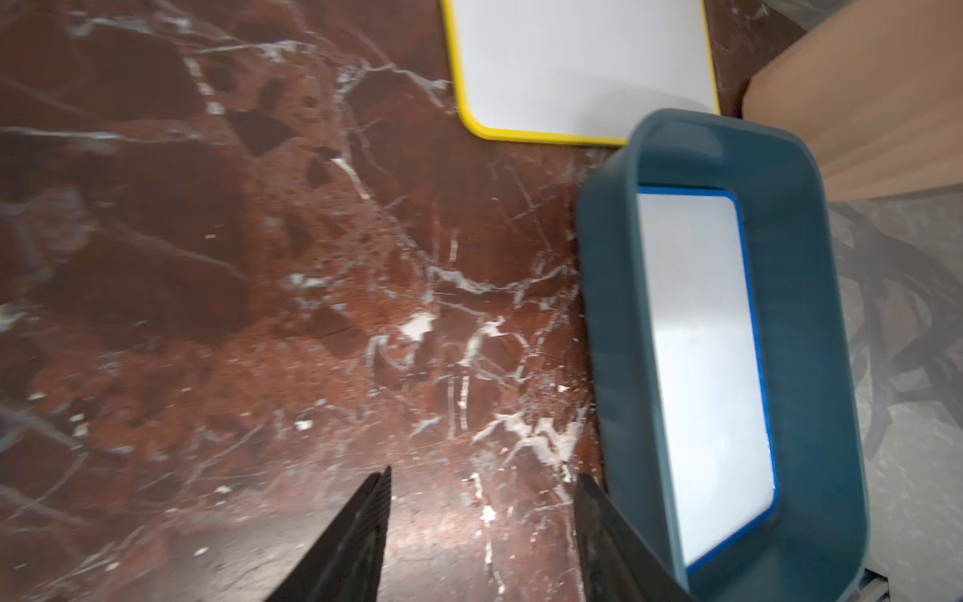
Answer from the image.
To center the yellow-rimmed whiteboard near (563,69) on the tool axis, the gripper moves 68 mm right and 119 mm up.
The forward distance from the fingertips along the tool axis to the yellow-rimmed whiteboard is 255 mm.
